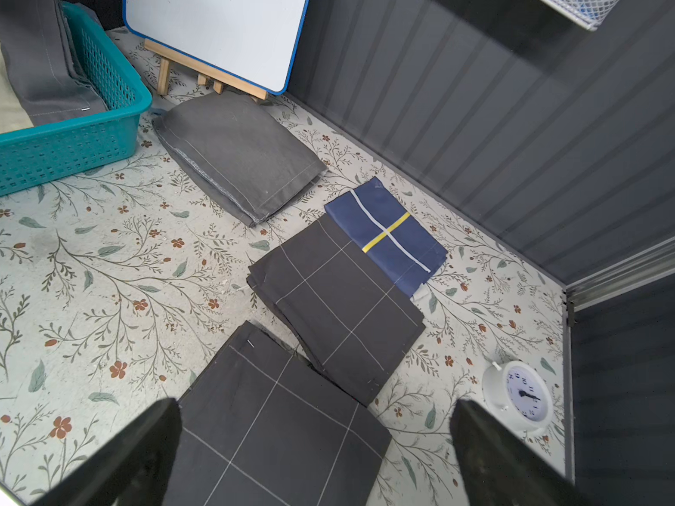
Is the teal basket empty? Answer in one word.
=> No
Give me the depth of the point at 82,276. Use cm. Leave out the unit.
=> 34.6
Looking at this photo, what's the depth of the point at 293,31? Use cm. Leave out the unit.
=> 47.4
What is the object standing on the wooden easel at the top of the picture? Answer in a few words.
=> A small whiteboard
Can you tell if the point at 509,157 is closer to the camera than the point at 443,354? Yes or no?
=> No
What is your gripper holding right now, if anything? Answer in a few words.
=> Nothing, it's empty
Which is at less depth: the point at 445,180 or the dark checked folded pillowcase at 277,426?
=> dark checked folded pillowcase at 277,426
